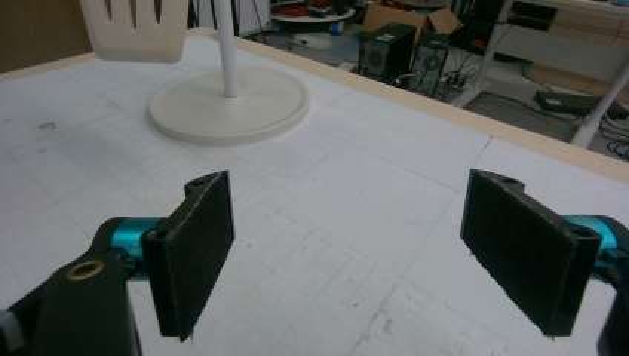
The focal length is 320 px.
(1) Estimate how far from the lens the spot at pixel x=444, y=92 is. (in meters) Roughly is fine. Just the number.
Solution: 1.9
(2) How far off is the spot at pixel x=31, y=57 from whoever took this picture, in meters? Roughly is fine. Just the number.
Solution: 1.5
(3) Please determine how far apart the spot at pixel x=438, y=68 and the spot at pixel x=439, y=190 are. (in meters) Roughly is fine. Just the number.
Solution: 1.6
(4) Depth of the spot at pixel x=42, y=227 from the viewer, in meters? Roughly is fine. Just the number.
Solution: 0.3
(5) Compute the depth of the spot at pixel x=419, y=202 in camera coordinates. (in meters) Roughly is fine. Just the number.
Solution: 0.3
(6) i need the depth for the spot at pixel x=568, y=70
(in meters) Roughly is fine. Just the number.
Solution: 1.6
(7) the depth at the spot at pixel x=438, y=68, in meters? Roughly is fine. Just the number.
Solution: 1.7
